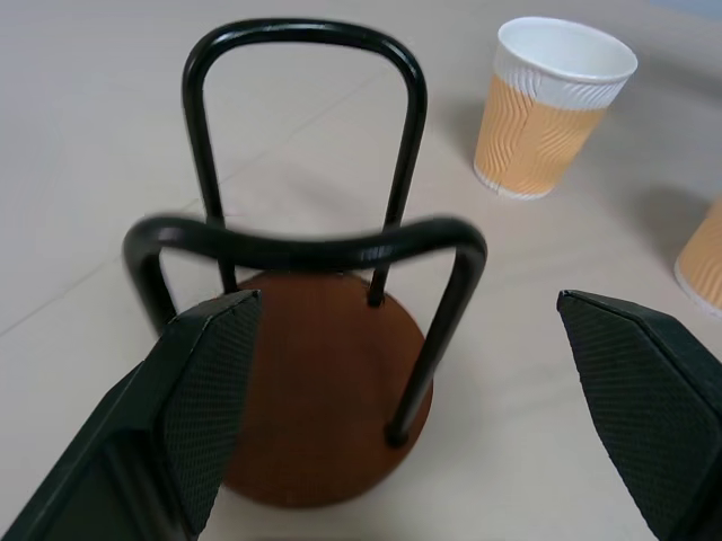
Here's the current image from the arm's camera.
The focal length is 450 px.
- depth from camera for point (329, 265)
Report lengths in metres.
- 0.073 m
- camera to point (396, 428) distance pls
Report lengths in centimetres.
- 16.2 cm
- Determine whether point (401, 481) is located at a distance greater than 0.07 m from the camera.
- yes
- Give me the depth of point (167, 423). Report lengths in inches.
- 2.4 in
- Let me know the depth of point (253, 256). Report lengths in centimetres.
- 7.1 cm
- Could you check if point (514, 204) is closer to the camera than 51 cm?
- yes
